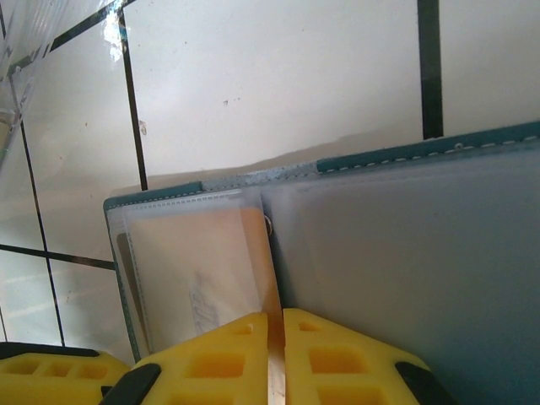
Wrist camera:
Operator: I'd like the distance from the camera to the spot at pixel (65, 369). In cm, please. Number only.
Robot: 12.6
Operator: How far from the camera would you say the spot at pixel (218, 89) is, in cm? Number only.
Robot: 9.9
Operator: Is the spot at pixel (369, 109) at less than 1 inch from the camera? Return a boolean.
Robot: false
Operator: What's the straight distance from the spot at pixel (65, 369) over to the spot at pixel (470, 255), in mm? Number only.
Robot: 142
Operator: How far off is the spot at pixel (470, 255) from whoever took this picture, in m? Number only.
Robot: 0.065
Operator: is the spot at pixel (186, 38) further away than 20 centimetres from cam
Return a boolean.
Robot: false
